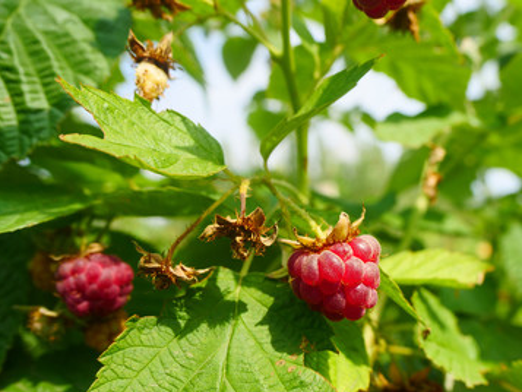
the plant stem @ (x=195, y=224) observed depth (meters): 0.14
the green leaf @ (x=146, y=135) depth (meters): 0.14
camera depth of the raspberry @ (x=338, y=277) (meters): 0.13
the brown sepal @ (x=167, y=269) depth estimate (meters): 0.14
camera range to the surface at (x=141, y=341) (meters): 0.14
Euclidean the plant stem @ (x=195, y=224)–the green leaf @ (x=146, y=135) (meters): 0.02
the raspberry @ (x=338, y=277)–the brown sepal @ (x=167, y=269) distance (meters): 0.04
